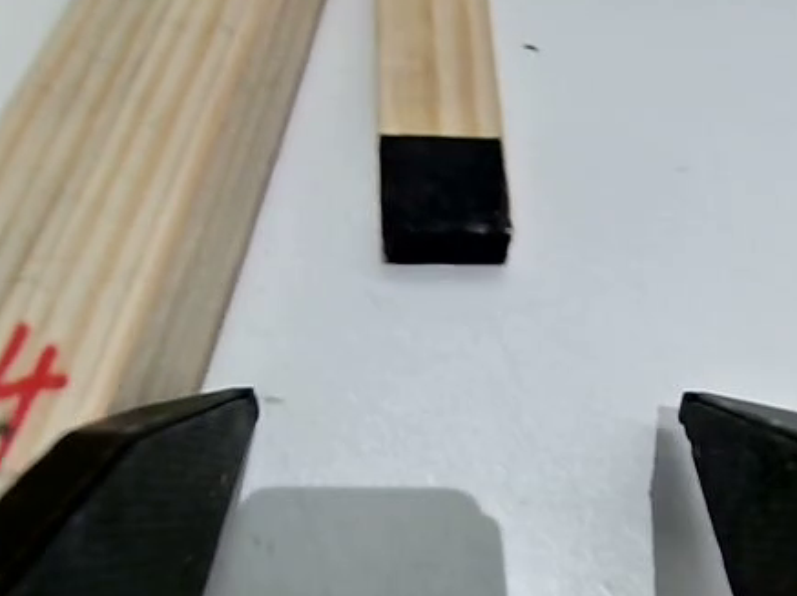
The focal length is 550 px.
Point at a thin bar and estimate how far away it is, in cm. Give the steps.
Position in the image: (431, 51)
Endpoints: (378, 85), (497, 82)
Span in the image = sqrt((497 - 378)**2 + (85 - 82)**2) = 119 px
True span ~ 2.8 cm
Depth = focal length * true span / span in the image = 550 * 2.8 / 119 = 12.9 cm
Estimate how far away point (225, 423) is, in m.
0.087
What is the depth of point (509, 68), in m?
0.140
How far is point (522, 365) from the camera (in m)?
0.112
